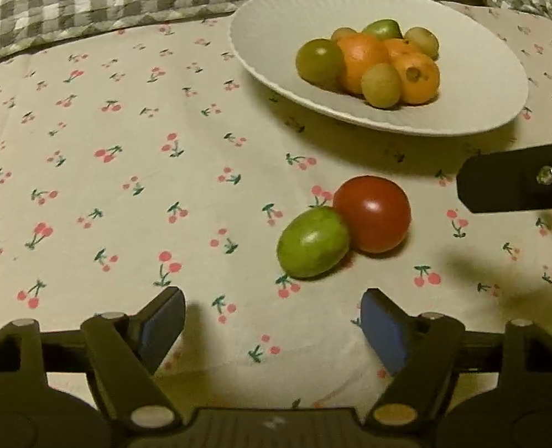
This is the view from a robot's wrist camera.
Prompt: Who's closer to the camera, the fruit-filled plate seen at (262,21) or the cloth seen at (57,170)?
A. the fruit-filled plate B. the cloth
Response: B

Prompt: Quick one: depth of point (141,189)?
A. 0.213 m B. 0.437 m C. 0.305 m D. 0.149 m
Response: A

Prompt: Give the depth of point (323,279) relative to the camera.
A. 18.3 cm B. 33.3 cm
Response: A

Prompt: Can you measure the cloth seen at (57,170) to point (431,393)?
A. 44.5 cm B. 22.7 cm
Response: B

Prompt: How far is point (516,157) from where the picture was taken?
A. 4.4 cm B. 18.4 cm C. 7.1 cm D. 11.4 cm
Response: D

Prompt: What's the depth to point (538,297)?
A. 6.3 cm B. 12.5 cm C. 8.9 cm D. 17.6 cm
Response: D

